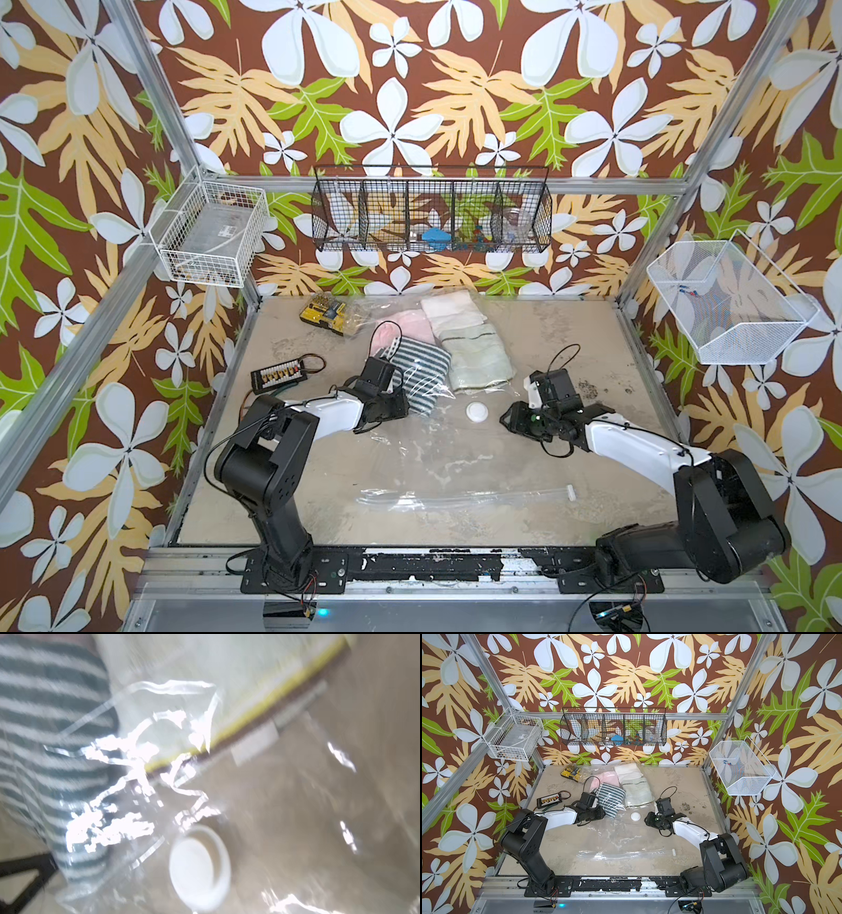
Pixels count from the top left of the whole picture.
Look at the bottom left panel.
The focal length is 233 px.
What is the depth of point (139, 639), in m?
0.139
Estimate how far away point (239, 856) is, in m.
0.158
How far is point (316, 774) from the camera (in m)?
0.131
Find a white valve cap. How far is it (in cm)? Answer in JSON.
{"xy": [200, 868], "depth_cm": 15.2}
